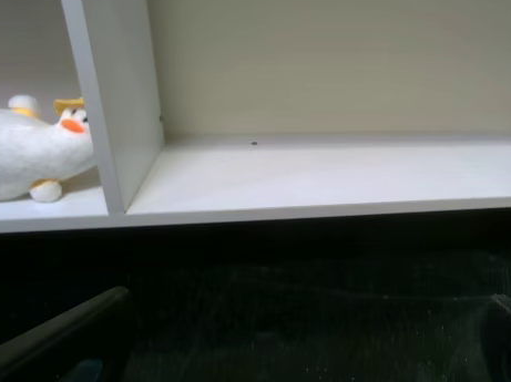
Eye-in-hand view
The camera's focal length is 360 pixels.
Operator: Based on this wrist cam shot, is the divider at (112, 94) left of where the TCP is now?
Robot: yes
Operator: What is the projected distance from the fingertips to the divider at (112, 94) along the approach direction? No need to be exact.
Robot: 0.20 metres
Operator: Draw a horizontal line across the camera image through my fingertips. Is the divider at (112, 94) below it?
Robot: no
